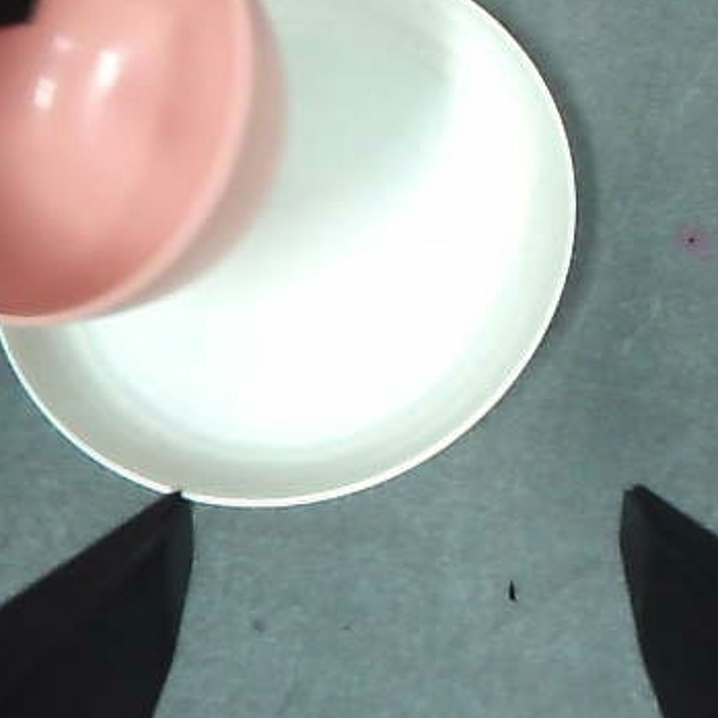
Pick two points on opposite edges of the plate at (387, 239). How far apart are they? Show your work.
True size: about 19.5 cm
Edge pixels: (166, 490), (483, 11)
Size in the image = sqrt((483 - 166)^2 + (490 - 11)^2) = 574 px
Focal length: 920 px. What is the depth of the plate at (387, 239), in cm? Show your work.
Depth = focal length * true size / size in the image = 920 * 19.5 / 574 = 31.3 cm
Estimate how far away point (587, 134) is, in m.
0.339
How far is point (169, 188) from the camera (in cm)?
26.7
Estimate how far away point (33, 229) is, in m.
0.265
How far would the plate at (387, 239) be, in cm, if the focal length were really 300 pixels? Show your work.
Depth = focal length * true size / size in the image = 300 * 19.5 / 574 = 10.2 cm
